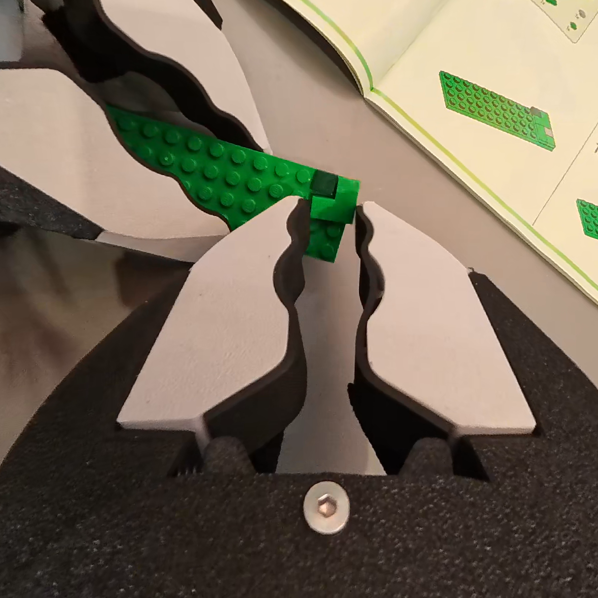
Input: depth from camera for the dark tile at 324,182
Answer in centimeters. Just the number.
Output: 13.7
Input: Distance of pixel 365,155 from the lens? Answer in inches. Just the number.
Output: 6.6
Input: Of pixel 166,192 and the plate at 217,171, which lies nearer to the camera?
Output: pixel 166,192
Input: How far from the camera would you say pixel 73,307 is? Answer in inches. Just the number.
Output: 6.2
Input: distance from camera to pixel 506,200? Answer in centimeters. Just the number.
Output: 17.7
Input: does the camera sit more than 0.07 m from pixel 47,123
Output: yes
